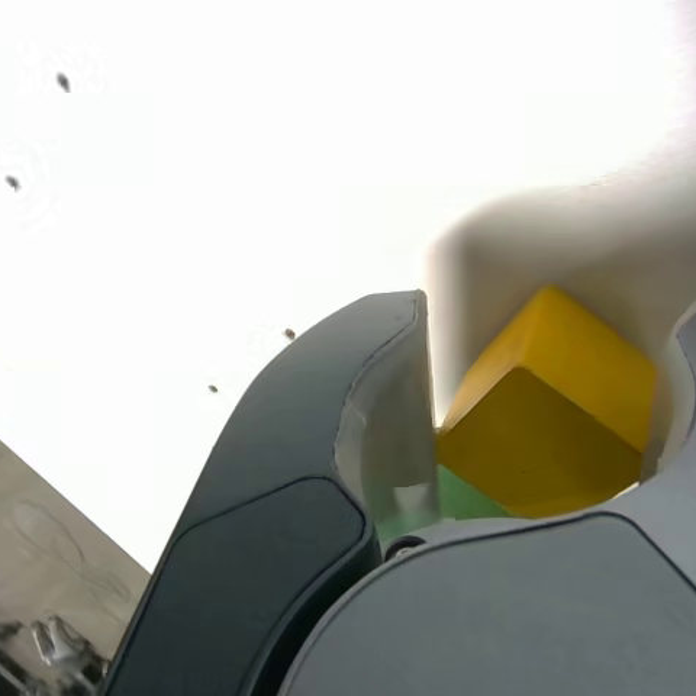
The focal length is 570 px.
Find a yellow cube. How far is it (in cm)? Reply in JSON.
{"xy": [543, 431], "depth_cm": 13.5}
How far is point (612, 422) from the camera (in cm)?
13.1
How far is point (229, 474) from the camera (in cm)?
7.8
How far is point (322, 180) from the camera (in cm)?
16.5
